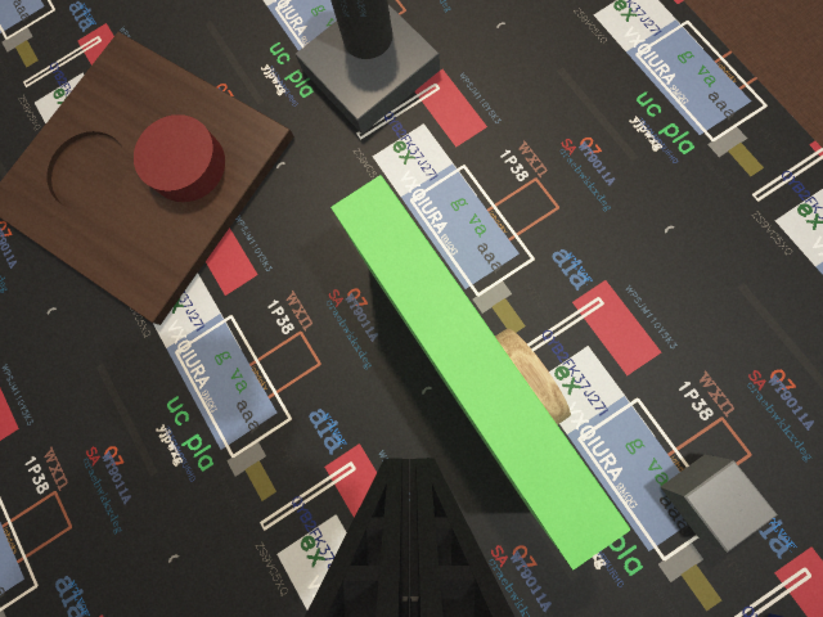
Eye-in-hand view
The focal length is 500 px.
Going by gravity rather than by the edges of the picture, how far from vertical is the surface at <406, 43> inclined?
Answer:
approx. 90°
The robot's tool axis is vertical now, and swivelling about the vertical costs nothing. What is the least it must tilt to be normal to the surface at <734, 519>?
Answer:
approx. 0°
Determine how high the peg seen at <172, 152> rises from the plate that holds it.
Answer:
approx. 17mm
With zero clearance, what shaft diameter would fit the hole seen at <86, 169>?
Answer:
approx. 54mm
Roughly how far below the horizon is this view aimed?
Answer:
approx. 78°
